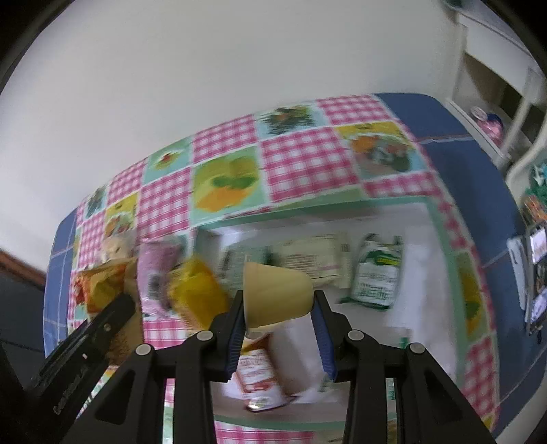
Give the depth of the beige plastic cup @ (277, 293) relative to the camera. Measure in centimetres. Approx. 10.6 cm.
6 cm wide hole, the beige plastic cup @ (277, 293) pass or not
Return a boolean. True
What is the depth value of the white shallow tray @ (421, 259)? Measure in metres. Approx. 0.198 m.
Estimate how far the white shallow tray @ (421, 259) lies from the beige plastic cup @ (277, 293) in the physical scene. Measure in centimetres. Approx. 18.7 cm.
